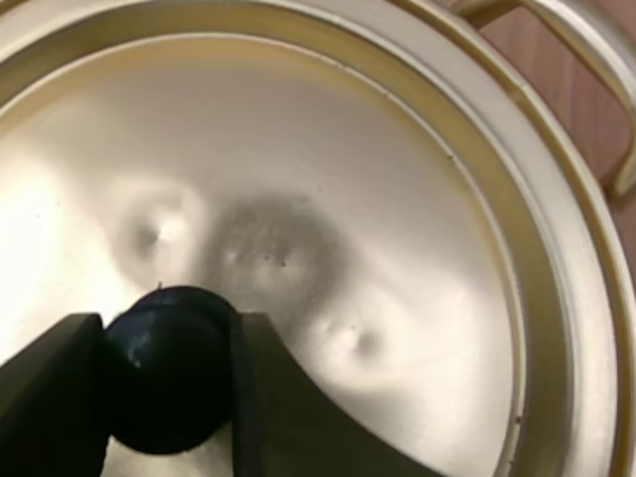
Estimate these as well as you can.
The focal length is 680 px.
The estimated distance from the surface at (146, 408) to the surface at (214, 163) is 5.6 centimetres.
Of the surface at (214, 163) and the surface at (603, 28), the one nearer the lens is the surface at (603, 28).
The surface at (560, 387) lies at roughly 13.6 centimetres from the camera.
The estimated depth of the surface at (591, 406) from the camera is 13.2 centimetres.
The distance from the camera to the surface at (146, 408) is 11.7 centimetres.
